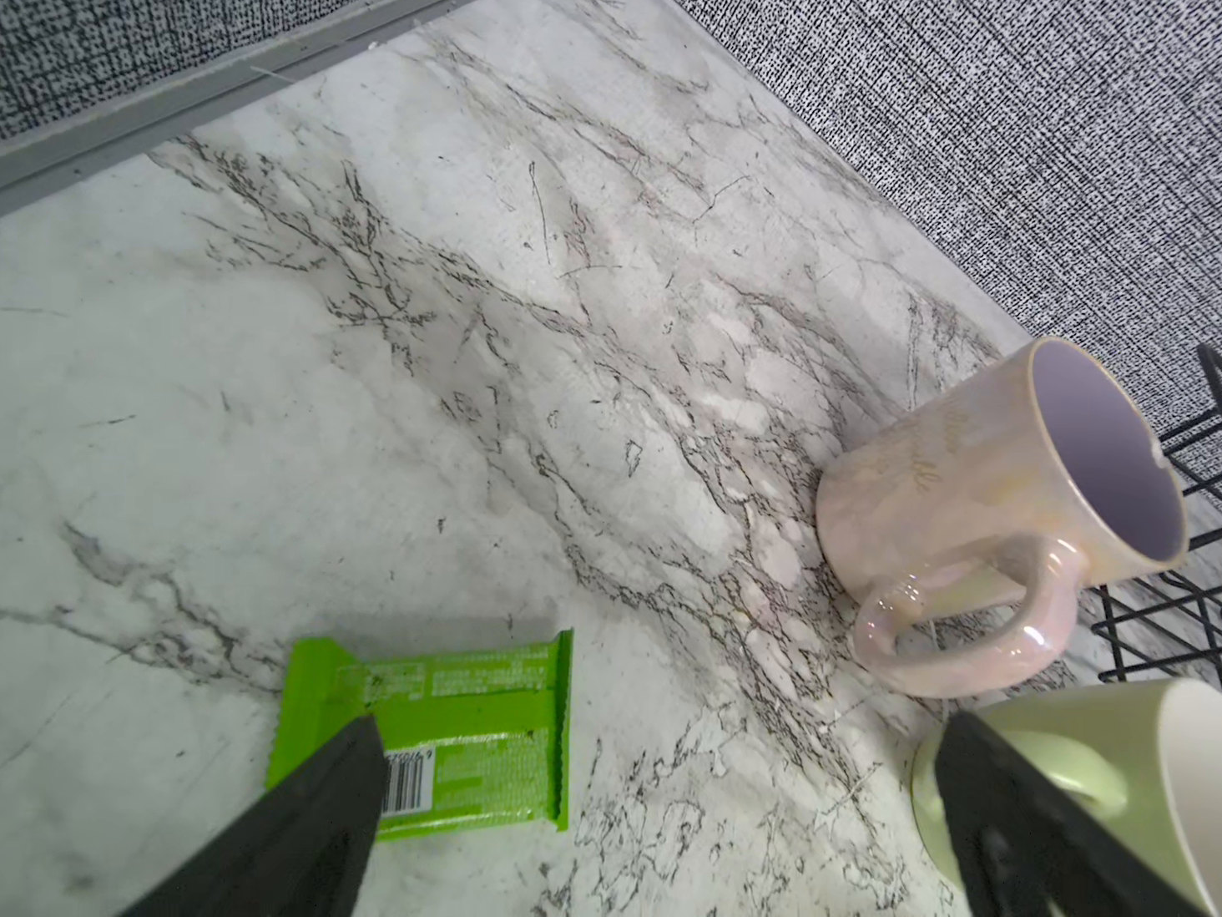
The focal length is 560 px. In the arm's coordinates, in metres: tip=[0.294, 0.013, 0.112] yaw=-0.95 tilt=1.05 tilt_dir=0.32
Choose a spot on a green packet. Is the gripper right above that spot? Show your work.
Green packet: at (469, 713)
Where the gripper would land: (506, 760)
Offset right in the image ≈ -0.013 m
Offset up in the image ≈ 0.012 m
Image right, in the arm's axes = (cos(yaw), sin(yaw)) = (cos(-0.95), sin(-0.95)) = (0.582, -0.813)
Image up, in the arm's axes = (-sin(yaw), cos(yaw)) = (0.813, 0.582)
Move = offset right × image right + offset up × image up = -0.013 × (0.582, -0.813) + 0.012 × (0.813, 0.582) = (0.002, 0.018) m
New position = tip + move = (0.294, 0.013) + (0.002, 0.018) = (0.296, 0.031) m
Length of the move = √(0.002² + 0.018²) = 0.018 m
Lined up (within 0.02 m)? 0.018 < 0.02, so yes
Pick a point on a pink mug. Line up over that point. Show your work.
Pink mug: at (1009, 497)
Where the gripper would land: (506, 760)
Offset right in the image ≈ 0.145 m
Offset up in the image ≈ 0.072 m
Image right, in the arm's axes = (cos(yaw), sin(yaw)) = (cos(-0.95), sin(-0.95)) = (0.582, -0.813)
Image up, in the arm's axes = (-sin(yaw), cos(yaw)) = (0.813, 0.582)
Move = offset right × image right + offset up × image up = 0.145 × (0.582, -0.813) + 0.072 × (0.813, 0.582) = (0.143, -0.076) m
New position = tip + move = (0.294, 0.013) + (0.143, -0.076) = (0.437, -0.063) m
Length of the move = √(0.143² + (-0.076)²) = 0.162 m
Lined up to begin with (within 0.02 m)? 0.162 ≥ 0.02, so no
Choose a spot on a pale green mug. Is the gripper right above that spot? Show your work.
Pale green mug: at (1153, 752)
Where the gripper would land: (506, 760)
Offset right in the image ≈ 0.171 m
Offset up in the image ≈ -0.001 m
Image right, in the arm's axes = (cos(yaw), sin(yaw)) = (cos(-0.95), sin(-0.95)) = (0.582, -0.813)
Image up, in the arm's axes = (-sin(yaw), cos(yaw)) = (0.813, 0.582)
Move = offset right × image right + offset up × image up = 0.171 × (0.582, -0.813) + (-0.001) × (0.813, 0.582) = (0.099, -0.140) m
New position = tip + move = (0.294, 0.013) + (0.099, -0.140) = (0.393, -0.127) m
Length of the move = √(0.099² + (-0.140)²) = 0.171 m
Lined up (within 0.02 m)? 0.171 ≥ 0.02, so no
